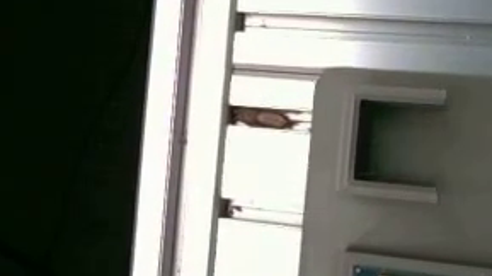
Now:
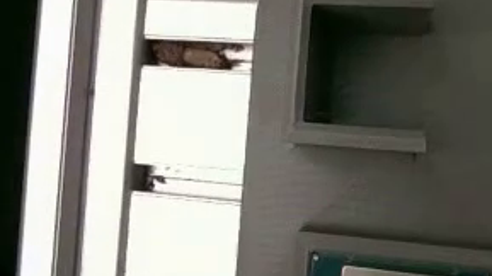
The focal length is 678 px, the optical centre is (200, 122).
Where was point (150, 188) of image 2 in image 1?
[230, 215]
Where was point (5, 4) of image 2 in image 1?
[45, 18]
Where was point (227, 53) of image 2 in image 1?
[289, 115]
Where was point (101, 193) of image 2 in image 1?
[195, 219]
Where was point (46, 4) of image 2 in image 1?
[153, 76]
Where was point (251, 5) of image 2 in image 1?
[310, 83]
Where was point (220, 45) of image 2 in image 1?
[285, 110]
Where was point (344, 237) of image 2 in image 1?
[378, 256]
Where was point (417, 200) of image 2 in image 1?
[431, 229]
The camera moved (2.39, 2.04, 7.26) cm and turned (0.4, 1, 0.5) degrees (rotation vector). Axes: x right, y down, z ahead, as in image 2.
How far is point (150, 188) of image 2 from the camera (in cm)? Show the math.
Match in image 1: (230, 215)
Lens distortion: small
Corrected for the turn = (230, 215) rotated by (-0.4, -1, -0.5) degrees = (219, 220)
Disparity in x = 219 - 150 = 69 px
Pixels from centre = 219 - 200 = 19 px
Depth = (focal length * move right - pixels from centre * move ahead) / disparity = (678 * 2.39 - 19 * 7.26) / 69 = (1620.42 - 137.94) / 69 = 1482.48 / 69 = 21.5 cm
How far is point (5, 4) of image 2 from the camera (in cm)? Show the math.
Match in image 1: (45, 18)
Lens distortion: small
Corrected for the turn = (45, 18) rotated by (-0.4, -1, -0.5) degrees = (32, 24)
Disparity in x = 32 - 5 = 27 px
Pixels from centre = 32 - 200 = -168 px
Depth = (focal length * move right - pixels from centre * move ahead) / disparity = (678 * 2.39 - (-168) * 7.26) / 27 = (1620.42 - (-1219.68)) / 27 = 2840.1 / 27 = 105.2 cm
